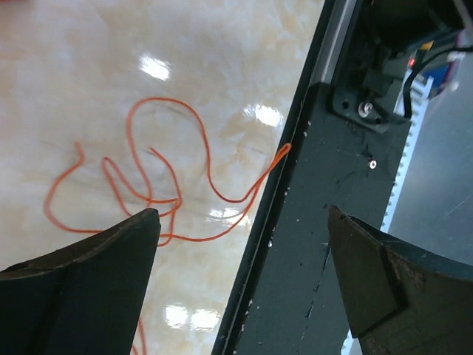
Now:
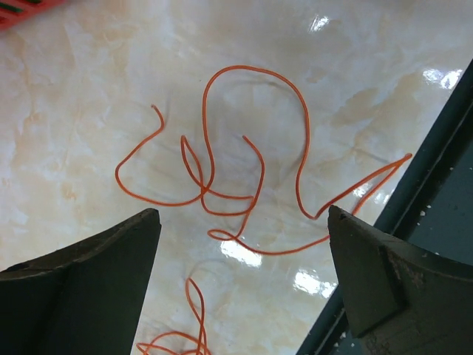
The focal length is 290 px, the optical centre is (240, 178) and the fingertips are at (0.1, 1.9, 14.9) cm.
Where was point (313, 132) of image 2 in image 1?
[210, 142]
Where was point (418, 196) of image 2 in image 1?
[281, 182]
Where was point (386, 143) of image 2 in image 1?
[257, 149]
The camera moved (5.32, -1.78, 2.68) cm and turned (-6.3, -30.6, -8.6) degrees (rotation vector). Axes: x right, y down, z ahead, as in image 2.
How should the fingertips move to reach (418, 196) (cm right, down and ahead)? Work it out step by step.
Same point in image 1: (281, 182)
Lens distortion: small
Without the rotation = (281, 182) rotated by (6.3, 30.6, 8.6) degrees = (473, 168)
Shift in x = 473 - 418 = 55 px
Pixels from centre = 473 - 240 = 233 px
Depth = (focal length * move right - pixels from centre * move ahead) / shift = (290 * 5.32 - 233 * 2.68) / 55 = (1542.8 - 624.44) / 55 = 918.36 / 55 = 16.7 cm
Right of the camera: about 10.4 cm
Down from the camera: about 1.1 cm
From the fingertips = (right, down, depth) - fingertips = (10.4, 1.1, 16.7) - (0.1, 1.9, 14.9) = (10.3, -0.8, 1.8) cm
Would closing now pinch that exact spot? no
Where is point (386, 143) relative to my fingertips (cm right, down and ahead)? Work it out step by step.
Same point in image 1: (257, 149)
Lens distortion: small
Without the rotation = (257, 149) rotated by (6.3, 30.6, 8.6) degrees = (446, 123)
Shift in x = 446 - 386 = 60 px
Pixels from centre = 446 - 240 = 206 px
Depth = (focal length * move right - pixels from centre * move ahead) / shift = (290 * 5.32 - 206 * 2.68) / 60 = (1542.8 - 552.08) / 60 = 990.72 / 60 = 16.5 cm
Right of the camera = (x - centre x) * depth / focal length = (386 - 240) * 16.5 / 290 = 8.3 cm
Down from the camera = (y - centre y) * depth / focal length = (143 - 178) * 16.5 / 290 = -2.0 cm
From the fingertips = (right, down, depth) - fingertips = (8.3, -2.0, 16.5) - (0.1, 1.9, 14.9) = (8.2, -3.9, 1.6) cm
Would closing now pinch that exact spot? no
